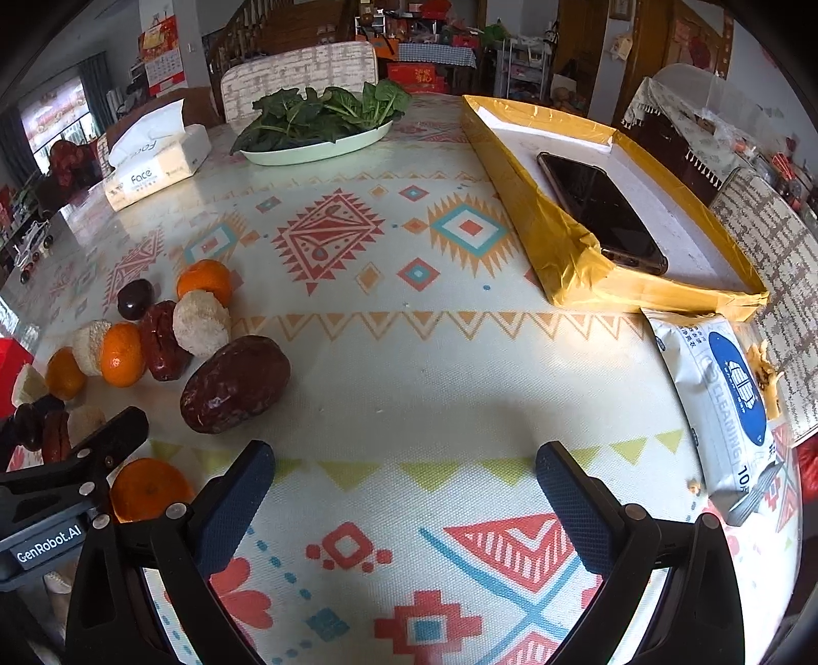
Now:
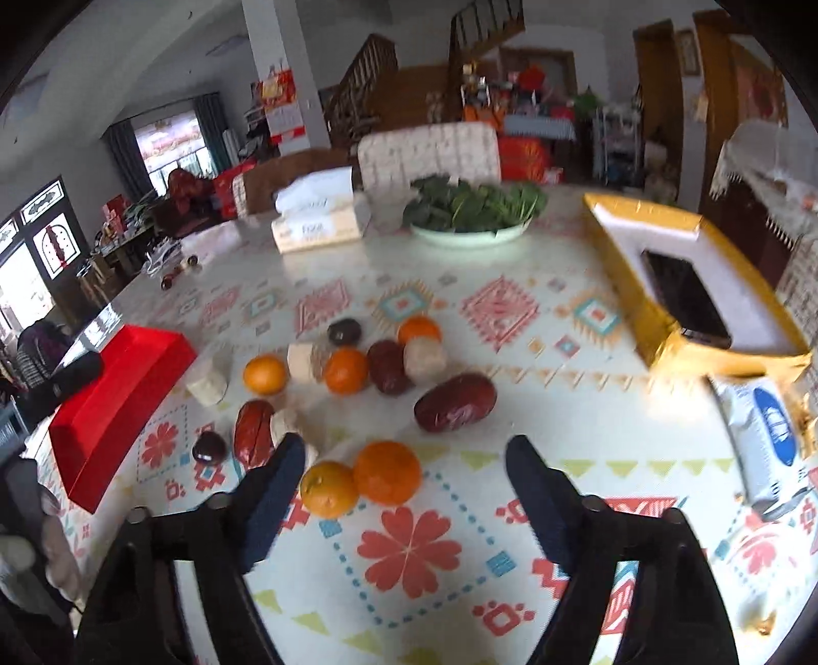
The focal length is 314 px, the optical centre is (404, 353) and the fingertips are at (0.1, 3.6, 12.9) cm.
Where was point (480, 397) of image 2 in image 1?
[254, 372]
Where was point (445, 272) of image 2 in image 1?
[270, 197]
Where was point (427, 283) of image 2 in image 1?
[242, 213]
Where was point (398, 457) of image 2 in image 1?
[141, 482]
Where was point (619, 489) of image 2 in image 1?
[507, 503]
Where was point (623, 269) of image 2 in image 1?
[508, 167]
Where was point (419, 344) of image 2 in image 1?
[188, 302]
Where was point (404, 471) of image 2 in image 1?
[146, 502]
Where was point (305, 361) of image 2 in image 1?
[87, 347]
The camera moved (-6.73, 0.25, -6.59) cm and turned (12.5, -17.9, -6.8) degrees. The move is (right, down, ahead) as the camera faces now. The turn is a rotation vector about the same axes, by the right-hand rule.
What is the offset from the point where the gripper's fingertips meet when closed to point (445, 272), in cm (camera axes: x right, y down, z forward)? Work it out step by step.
In image 1: (270, 197)
Lens distortion: too large to triangulate
Depth ~ 33.2 cm
Right of the camera ~ 4.5 cm
Down from the camera ~ -8.8 cm
Offset = (right, down, depth) - fingertips = (4.5, -8.8, 33.2) - (0.1, 3.6, 12.9) = (4.4, -12.4, 20.3) cm
Would closing now pinch that exact spot? no
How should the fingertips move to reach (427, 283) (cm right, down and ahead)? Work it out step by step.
In image 1: (242, 213)
Lens distortion: too large to triangulate
Depth ~ 32.2 cm
Right of the camera = (x - centre x) * depth / focal length = (427 - 404) * 32.2 / 314 = 2.4 cm
Down from the camera = (y - centre y) * depth / focal length = (283 - 353) * 32.2 / 314 = -7.2 cm
Offset = (right, down, depth) - fingertips = (2.4, -7.2, 32.2) - (0.1, 3.6, 12.9) = (2.3, -10.8, 19.3) cm
Would closing now pinch that exact spot? no
